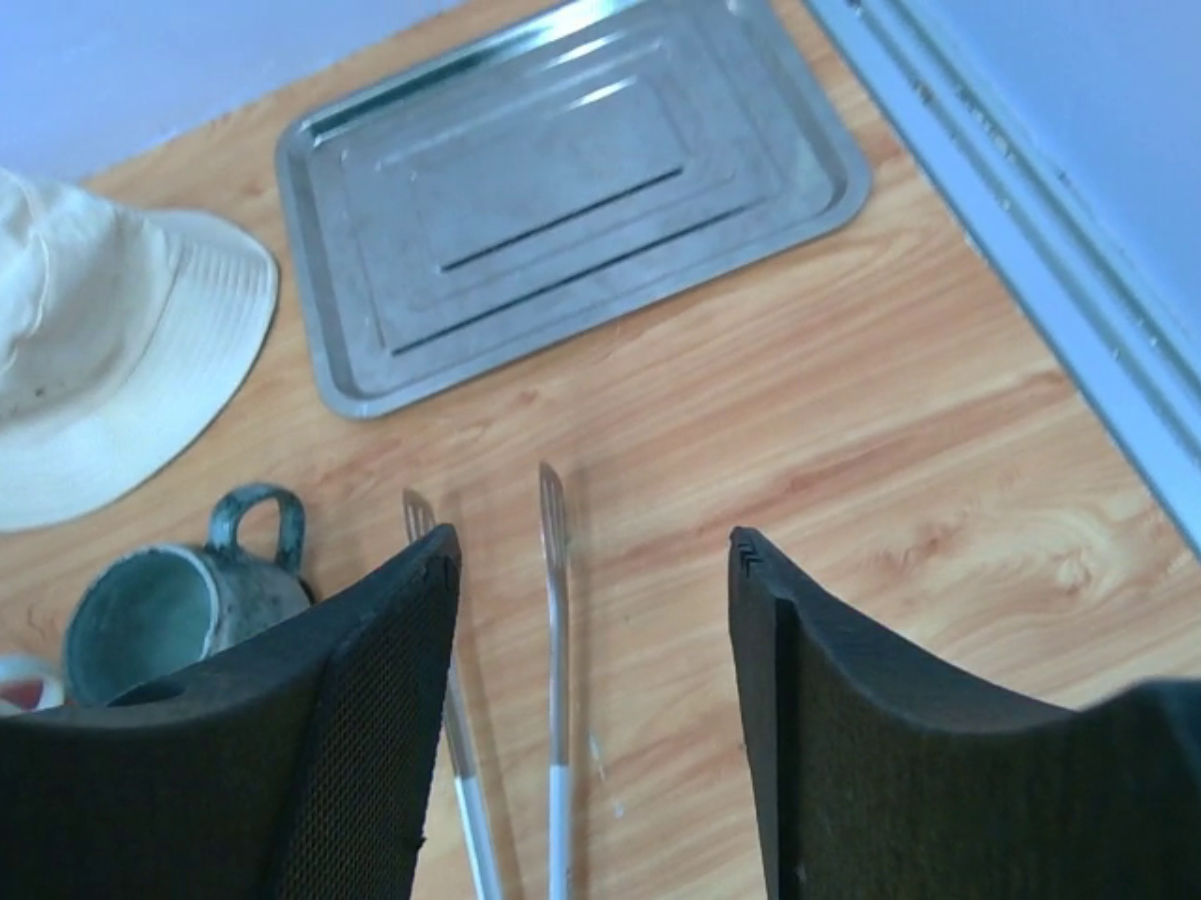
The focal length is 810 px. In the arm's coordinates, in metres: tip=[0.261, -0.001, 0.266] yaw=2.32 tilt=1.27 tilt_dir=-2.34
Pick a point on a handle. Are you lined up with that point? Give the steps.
Handle: pixel (252, 495)
Going straight down, the gripper lands at: (723, 694)
Gap right in the image ≈ -0.218 m
Gap up in the image ≈ 0.090 m
Image right, in the arm's axes = (cos(yaw), sin(yaw)) = (cos(2.32), sin(2.32)) = (-0.681, 0.732)
Image up, in the arm's axes = (-sin(yaw), cos(yaw)) = (-0.732, -0.681)
Move = gap right * image right + gap up * image up = -0.218 * (-0.681, 0.732) + 0.090 * (-0.732, -0.681) = (0.083, -0.221) m
Target = tip + move = (0.261, -0.001) + (0.083, -0.221) = (0.344, -0.222) m
Distance to move = sqrt(0.083^2 + (-0.221)^2) = 0.236 m
Lined up (within 0.02 m)? 0.236 >= 0.02, so no
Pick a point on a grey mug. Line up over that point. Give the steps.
Grey mug: pixel (181, 600)
Going straight down, the gripper lands at: (723, 694)
Gap right in the image ≈ -0.255 m
Gap up in the image ≈ 0.042 m
Image right, in the arm's axes = (cos(yaw), sin(yaw)) = (cos(2.32), sin(2.32)) = (-0.681, 0.732)
Image up, in the arm's axes = (-sin(yaw), cos(yaw)) = (-0.732, -0.681)
Move = gap right * image right + gap up * image up = -0.255 * (-0.681, 0.732) + 0.042 * (-0.732, -0.681) = (0.143, -0.215) m
Target = tip + move = (0.261, -0.001) + (0.143, -0.215) = (0.404, -0.216) m
Distance to move = sqrt(0.143^2 + (-0.215)^2) = 0.258 m
Lined up before the move (within 0.02 m)? 0.258 >= 0.02, so no
